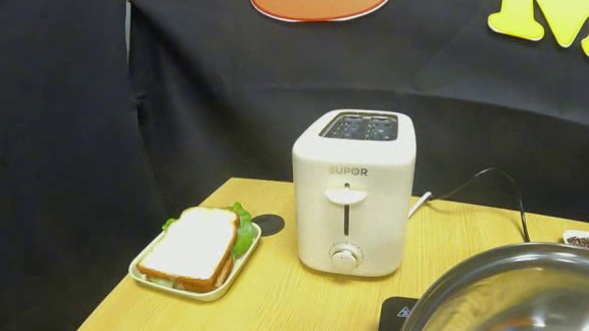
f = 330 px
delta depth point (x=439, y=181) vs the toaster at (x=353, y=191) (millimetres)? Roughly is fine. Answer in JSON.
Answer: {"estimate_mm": 286}
